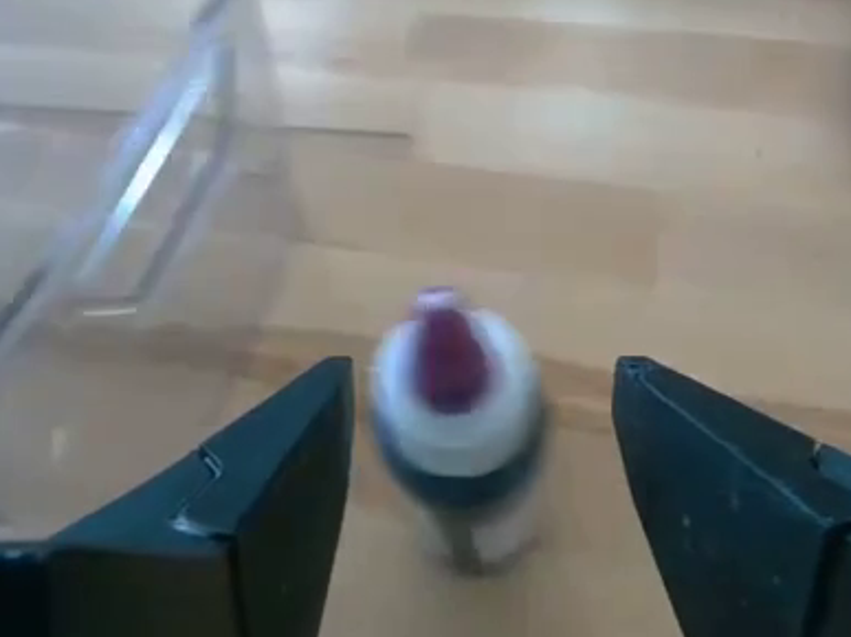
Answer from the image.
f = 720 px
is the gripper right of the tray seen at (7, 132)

yes

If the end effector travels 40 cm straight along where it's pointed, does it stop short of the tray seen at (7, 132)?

no

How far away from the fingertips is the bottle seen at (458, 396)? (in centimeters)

1.3 cm

